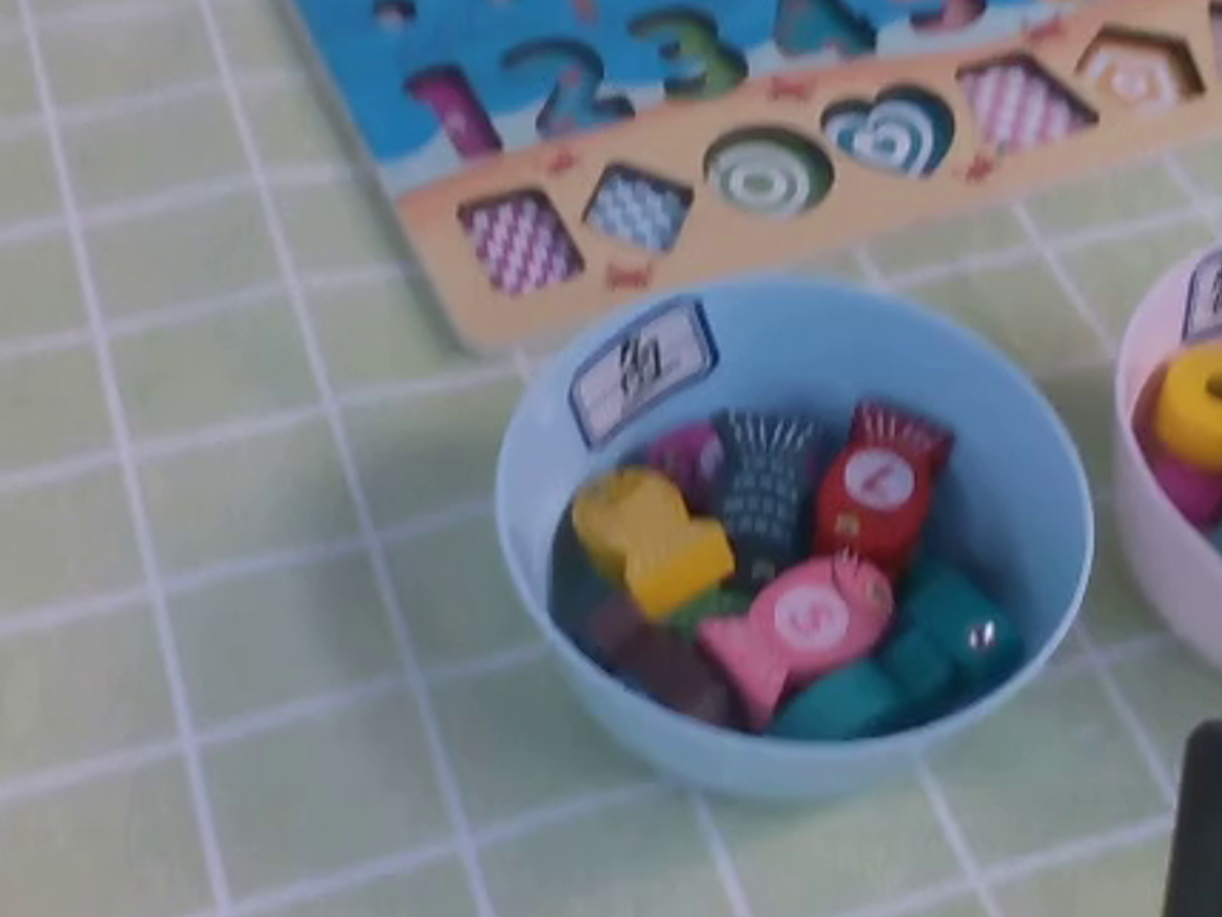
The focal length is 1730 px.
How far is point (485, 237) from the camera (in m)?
0.447
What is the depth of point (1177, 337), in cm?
40.2
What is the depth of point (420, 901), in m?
0.341
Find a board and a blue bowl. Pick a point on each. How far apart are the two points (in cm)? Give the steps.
Board: at (770, 38), depth ≈ 49.7 cm
Blue bowl: at (739, 343), depth ≈ 39.0 cm
Gap in the image plane ≈ 9.7 cm
Depth gap = 49.7 - 39.0 = 10.7 cm
Distance = √(gap in the image plane² + depth gap²) = √(9.7² + 10.7²) = 14.4 cm
